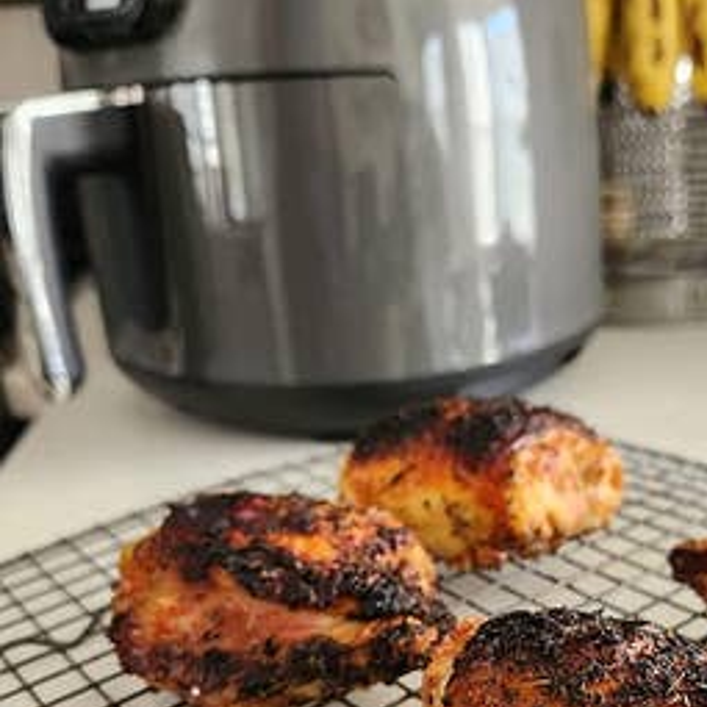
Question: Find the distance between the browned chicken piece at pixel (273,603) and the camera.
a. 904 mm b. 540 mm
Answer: b

